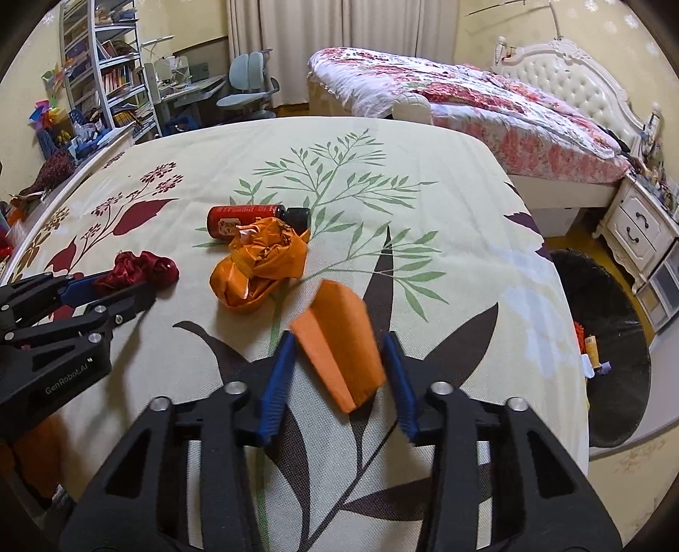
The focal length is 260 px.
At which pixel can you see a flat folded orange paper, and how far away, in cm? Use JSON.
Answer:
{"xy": [337, 344], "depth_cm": 11.1}

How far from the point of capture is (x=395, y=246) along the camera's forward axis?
0.565 ft

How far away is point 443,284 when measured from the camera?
0.500 feet

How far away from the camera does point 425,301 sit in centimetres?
14.5

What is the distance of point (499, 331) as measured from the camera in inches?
5.22

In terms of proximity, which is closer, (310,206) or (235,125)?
(310,206)

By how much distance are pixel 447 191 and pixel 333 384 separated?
0.648ft

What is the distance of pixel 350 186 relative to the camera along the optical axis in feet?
0.719

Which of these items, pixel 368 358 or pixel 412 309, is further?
pixel 412 309

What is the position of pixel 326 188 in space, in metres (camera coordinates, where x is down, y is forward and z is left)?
(-0.074, 0.217, 0.012)

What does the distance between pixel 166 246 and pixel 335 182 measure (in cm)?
15.5

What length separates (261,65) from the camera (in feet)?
5.593

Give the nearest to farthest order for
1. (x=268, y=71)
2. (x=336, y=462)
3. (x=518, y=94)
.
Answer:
1. (x=336, y=462)
2. (x=518, y=94)
3. (x=268, y=71)

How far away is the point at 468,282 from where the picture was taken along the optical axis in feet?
0.507

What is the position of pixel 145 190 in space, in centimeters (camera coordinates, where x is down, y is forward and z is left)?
(-10.3, 24.5, 24.1)

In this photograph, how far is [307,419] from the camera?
10.4 cm

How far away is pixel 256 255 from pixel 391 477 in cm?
12.1

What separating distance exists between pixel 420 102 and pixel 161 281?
1.927ft
